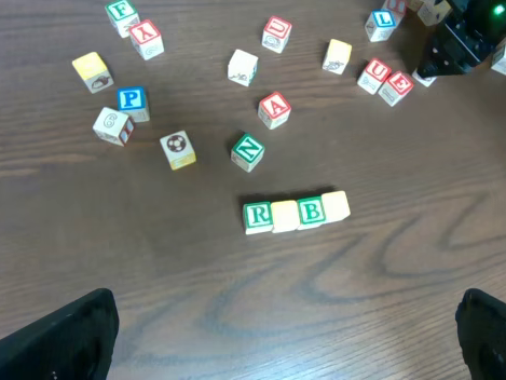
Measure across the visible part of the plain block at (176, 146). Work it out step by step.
Physical span: about 4.0 cm
Opposite edges: (171, 133), (185, 165)
Span in the image = sqrt((185 - 171)^2 + (165 - 133)^2) = 35 px
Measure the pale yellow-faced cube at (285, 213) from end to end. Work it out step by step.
Physical span: about 3.4 cm
Opposite edges: (285, 201), (286, 231)
Span in the image = sqrt((286 - 285)^2 + (231 - 201)^2) = 30 px
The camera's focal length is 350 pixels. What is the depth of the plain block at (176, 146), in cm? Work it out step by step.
Depth = focal length * physical span / span in the image = 350 * 4.0 / 35 = 40.0 cm
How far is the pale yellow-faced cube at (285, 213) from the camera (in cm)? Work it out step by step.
Depth = focal length * physical span / span in the image = 350 * 3.4 / 30 = 39.7 cm
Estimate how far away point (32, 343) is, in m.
0.068
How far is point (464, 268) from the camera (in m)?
0.445
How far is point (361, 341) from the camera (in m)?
0.398
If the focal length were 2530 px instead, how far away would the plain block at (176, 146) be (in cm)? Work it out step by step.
Depth = focal length * physical span / span in the image = 2530 * 4.0 / 35 = 289.1 cm
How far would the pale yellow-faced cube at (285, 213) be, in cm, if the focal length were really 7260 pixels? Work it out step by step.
Depth = focal length * physical span / span in the image = 7260 * 3.4 / 30 = 822.8 cm
